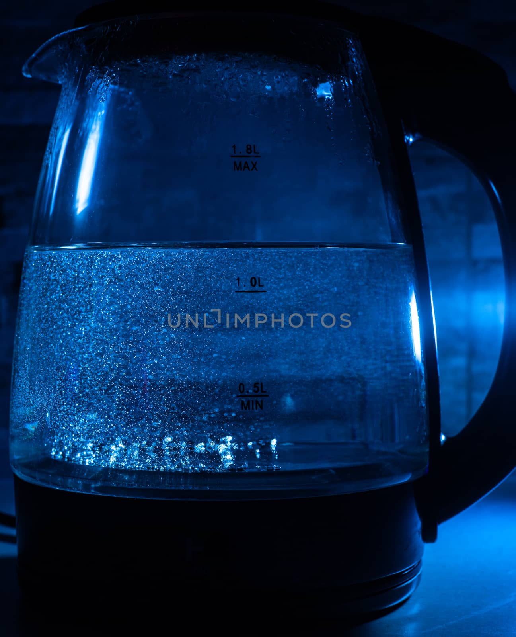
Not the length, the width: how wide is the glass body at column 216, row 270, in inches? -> ~5.7 in.
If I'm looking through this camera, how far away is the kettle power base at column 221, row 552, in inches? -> ~15.3 in.
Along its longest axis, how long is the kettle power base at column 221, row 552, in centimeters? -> ~14.1 cm.
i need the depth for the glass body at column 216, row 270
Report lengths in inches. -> ~15.7 in.
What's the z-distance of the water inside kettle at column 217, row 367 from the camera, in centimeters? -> ~39.6 cm.
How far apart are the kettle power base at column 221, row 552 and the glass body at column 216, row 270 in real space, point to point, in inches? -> ~3.9 in.
